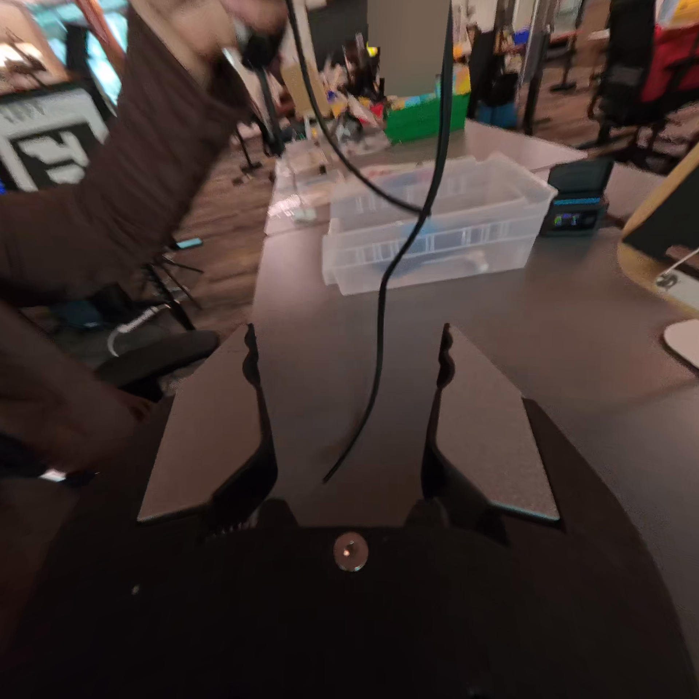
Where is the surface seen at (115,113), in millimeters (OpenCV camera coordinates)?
(-224, -227, 282)

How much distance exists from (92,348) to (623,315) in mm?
2554

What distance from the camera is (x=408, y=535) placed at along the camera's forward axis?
0.171 feet

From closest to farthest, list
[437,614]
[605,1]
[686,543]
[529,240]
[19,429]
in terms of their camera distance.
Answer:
[437,614] → [686,543] → [19,429] → [529,240] → [605,1]

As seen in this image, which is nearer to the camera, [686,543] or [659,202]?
[686,543]

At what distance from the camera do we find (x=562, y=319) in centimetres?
33.7

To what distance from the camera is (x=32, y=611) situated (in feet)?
0.150

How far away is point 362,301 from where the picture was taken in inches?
17.11

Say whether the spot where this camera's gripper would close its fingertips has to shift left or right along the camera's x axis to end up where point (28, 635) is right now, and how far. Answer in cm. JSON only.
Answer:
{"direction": "left", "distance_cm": 4.7}

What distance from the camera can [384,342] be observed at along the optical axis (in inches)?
14.35

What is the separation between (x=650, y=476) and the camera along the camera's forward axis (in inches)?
8.44

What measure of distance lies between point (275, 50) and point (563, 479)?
0.322 meters

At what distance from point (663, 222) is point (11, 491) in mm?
600

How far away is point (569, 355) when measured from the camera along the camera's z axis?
299mm

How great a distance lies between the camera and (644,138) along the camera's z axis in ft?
7.948

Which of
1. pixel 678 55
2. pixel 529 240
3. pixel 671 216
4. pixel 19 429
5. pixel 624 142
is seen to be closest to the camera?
pixel 671 216

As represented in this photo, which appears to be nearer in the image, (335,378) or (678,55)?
(335,378)

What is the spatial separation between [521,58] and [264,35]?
5603mm

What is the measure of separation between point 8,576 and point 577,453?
386 millimetres

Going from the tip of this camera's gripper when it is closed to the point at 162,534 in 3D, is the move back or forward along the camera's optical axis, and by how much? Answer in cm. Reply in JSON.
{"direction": "back", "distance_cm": 9.7}

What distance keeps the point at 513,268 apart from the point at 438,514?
444 millimetres

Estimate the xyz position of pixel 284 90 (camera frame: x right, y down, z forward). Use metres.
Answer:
(-0.709, -2.826, 3.200)

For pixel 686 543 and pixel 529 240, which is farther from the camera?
pixel 529 240

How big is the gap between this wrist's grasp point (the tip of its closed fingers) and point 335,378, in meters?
0.192

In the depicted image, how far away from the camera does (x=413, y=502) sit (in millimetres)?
232

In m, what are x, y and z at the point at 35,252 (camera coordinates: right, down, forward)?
(-0.353, -0.109, 0.330)

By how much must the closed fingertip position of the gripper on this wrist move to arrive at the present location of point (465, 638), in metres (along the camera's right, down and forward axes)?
(0.017, 0.054, -0.112)
